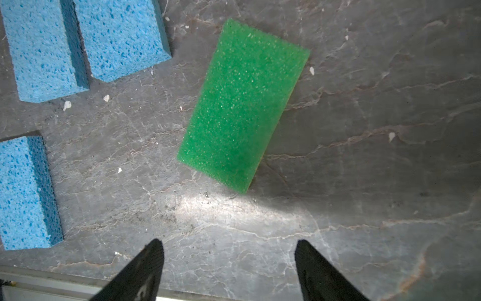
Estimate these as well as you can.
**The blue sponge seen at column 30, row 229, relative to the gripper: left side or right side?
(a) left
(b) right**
a

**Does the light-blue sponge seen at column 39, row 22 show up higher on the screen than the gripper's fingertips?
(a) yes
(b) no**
a

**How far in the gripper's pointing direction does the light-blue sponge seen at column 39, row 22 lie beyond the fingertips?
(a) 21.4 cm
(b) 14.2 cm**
b

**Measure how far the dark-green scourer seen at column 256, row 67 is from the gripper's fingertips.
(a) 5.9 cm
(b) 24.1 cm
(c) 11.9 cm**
c

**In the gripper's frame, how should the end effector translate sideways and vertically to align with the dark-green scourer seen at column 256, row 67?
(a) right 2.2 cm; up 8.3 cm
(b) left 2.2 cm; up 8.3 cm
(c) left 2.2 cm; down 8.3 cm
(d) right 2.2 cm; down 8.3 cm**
a

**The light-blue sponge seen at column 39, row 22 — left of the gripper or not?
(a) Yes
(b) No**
a

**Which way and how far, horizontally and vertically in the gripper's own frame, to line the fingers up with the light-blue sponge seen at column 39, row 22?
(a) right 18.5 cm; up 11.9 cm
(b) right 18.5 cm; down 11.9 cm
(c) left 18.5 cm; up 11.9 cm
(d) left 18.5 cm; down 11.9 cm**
c

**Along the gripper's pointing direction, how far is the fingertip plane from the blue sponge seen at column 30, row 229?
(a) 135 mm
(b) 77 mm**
b

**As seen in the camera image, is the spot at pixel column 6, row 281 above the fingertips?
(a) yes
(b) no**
b

